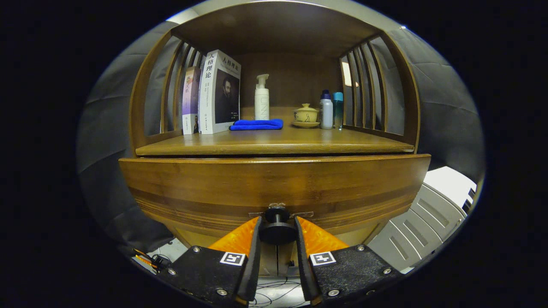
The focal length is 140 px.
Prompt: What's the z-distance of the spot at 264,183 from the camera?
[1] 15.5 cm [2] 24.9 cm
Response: 1

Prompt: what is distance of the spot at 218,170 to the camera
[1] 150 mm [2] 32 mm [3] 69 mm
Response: 1

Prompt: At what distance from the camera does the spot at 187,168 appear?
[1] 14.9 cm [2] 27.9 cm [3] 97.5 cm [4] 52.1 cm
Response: 1

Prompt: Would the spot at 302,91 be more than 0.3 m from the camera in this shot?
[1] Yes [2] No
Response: 1

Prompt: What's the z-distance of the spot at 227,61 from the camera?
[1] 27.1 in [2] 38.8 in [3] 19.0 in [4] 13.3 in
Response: 4

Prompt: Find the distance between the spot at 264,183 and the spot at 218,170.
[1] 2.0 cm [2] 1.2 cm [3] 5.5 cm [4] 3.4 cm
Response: 3

